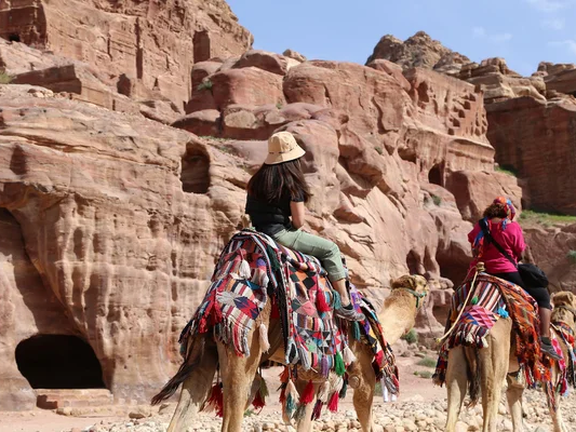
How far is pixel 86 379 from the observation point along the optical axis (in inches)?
756

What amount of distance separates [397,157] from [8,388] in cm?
2137

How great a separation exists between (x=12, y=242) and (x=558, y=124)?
37.1 metres

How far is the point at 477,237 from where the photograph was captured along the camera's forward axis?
9520 millimetres

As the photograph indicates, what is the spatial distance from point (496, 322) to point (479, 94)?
126ft

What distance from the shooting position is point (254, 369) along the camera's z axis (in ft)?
19.6

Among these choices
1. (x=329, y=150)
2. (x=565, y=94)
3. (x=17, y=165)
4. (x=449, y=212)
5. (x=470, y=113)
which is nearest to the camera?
(x=17, y=165)

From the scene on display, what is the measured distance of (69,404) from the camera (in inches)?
583

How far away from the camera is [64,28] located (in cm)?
4094

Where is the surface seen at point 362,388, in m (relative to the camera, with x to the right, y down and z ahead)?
(0.76, 1.76, 7.77)

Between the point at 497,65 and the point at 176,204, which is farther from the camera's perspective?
the point at 497,65

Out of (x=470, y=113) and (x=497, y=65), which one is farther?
(x=497, y=65)

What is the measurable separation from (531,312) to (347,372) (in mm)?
2510

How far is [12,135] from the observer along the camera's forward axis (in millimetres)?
15691

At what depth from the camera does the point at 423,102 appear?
133ft

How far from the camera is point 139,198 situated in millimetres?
16812

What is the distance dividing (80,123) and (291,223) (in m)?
10.9

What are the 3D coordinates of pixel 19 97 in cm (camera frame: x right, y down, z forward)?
(-596, -263, 1691)

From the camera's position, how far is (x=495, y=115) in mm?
48347

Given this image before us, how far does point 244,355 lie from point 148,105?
2916cm

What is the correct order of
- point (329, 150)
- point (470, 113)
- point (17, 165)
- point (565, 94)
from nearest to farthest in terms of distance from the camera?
point (17, 165), point (329, 150), point (470, 113), point (565, 94)

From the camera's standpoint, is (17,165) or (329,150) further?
(329,150)

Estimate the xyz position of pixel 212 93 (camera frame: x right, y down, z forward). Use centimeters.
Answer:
(-287, -466, 2888)
